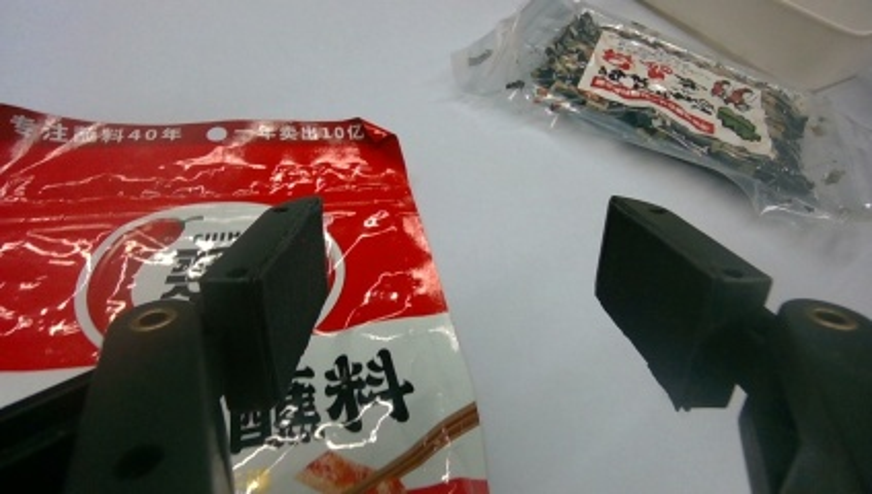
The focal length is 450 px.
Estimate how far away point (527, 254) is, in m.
0.196
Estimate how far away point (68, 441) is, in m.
0.061
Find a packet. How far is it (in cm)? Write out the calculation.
Pixel: (568, 60)
Opposite edges: (492, 31), (853, 181)
Apparent size = sqrt((853 - 492)**2 + (181 - 31)**2) = 391 px
Real size ~ 24.2 cm
Distance from the camera = focal length * real size / apparent size = 450 * 24.2 / 391 = 27.9 cm
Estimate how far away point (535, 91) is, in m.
0.261
